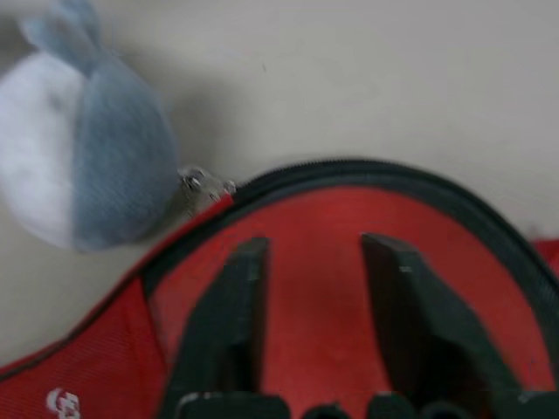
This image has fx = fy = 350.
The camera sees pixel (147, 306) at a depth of 5.5 in.
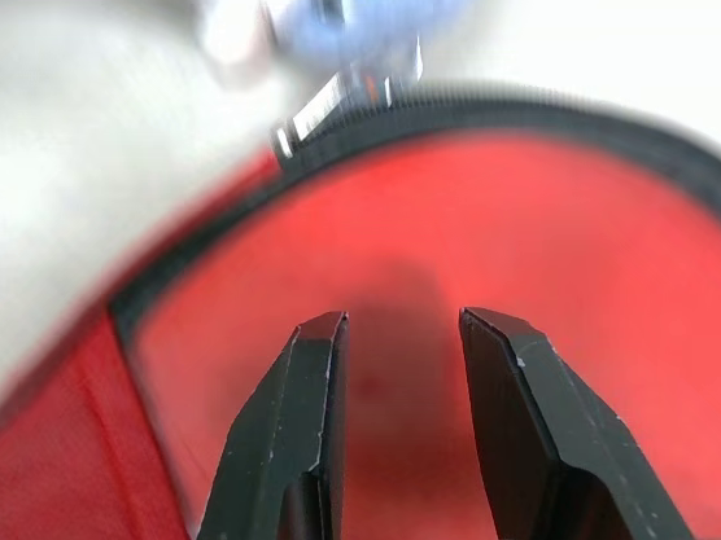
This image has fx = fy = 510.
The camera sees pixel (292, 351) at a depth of 3.1 in.
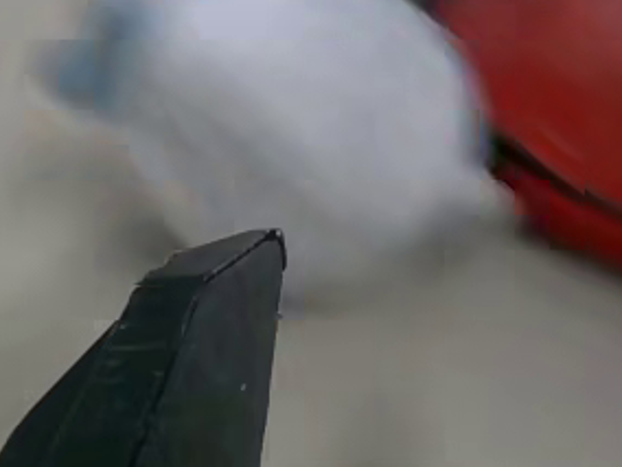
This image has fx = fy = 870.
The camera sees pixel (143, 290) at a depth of 3.3 in.
